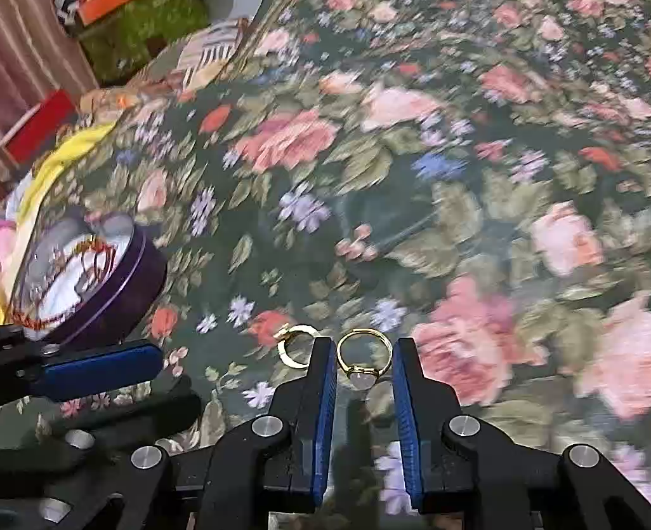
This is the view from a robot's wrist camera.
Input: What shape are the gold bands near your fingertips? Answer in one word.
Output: Round
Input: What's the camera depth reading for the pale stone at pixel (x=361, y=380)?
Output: Approx. 160 mm.
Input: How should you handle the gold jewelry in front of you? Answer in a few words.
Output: Pinch it gently by the band
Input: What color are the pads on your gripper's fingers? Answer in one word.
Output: Blue
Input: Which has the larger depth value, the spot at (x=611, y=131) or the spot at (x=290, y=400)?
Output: The spot at (x=611, y=131).
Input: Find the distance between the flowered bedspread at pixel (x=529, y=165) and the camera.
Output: Approx. 170 mm.
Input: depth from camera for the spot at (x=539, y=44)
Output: Approx. 417 mm.
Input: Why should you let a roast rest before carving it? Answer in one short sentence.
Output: Resting helps the meat keep its juices when it is cut.
